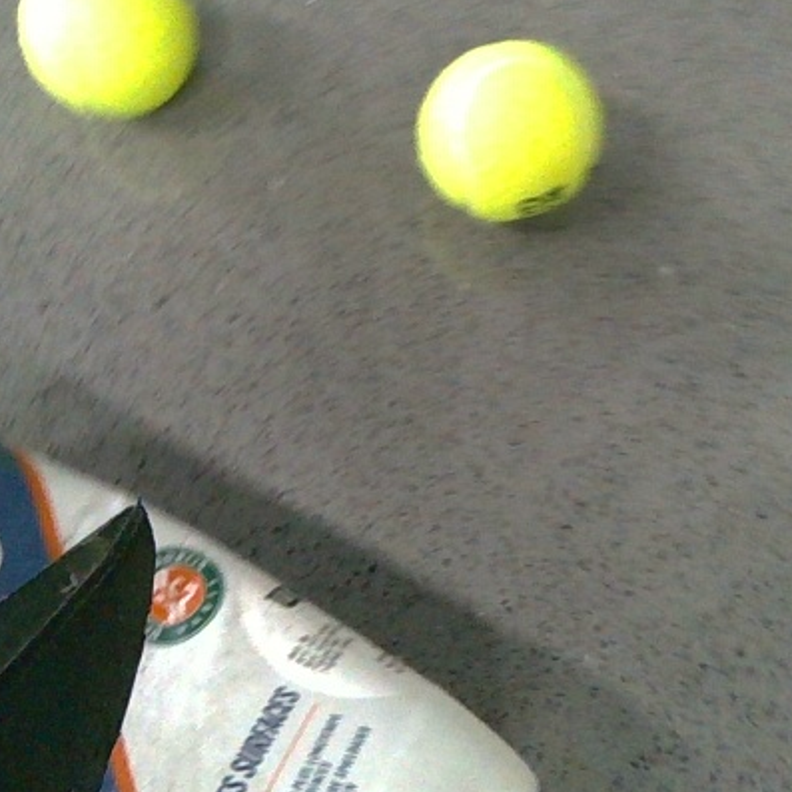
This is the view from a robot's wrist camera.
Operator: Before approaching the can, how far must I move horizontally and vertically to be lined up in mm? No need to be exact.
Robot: left by 44 millimeters and down by 114 millimeters
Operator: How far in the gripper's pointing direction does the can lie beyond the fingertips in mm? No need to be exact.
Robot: 55 millimeters
